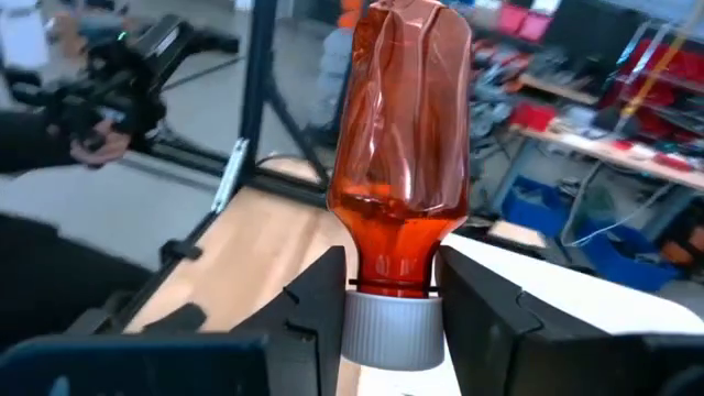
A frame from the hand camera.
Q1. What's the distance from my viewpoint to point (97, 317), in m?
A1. 0.400

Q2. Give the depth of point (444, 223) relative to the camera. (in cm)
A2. 9.9

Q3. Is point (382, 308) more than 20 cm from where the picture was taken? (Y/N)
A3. N.

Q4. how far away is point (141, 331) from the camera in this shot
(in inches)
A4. 17.0

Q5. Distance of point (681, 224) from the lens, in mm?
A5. 2434

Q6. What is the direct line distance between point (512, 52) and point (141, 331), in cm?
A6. 221.2

